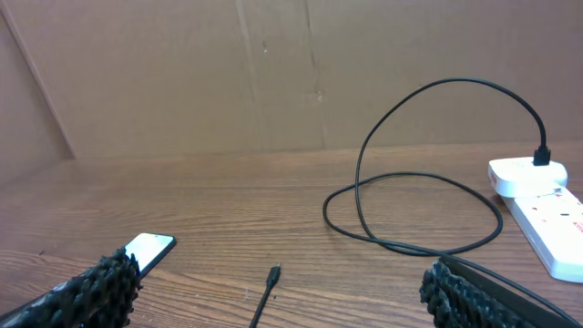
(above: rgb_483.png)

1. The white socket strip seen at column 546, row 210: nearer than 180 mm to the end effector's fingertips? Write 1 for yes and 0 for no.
0
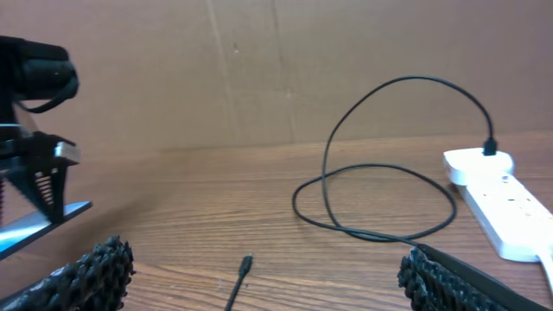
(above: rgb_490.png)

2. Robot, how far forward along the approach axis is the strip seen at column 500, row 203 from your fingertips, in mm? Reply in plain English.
198 mm from the fingertips.
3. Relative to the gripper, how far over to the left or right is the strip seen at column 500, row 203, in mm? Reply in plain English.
260 mm to the right or so.
